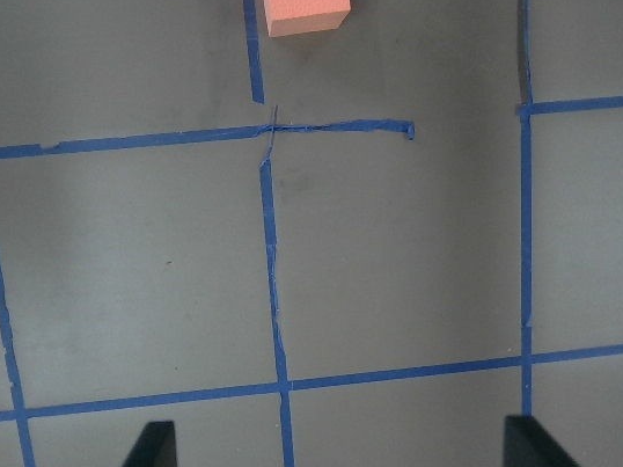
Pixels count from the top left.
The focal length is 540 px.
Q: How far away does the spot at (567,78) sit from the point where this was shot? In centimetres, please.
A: 49.0
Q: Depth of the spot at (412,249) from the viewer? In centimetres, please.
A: 50.1
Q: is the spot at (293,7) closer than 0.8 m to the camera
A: Yes
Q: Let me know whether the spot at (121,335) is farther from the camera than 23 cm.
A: Yes
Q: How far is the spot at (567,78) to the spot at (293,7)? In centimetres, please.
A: 26.1
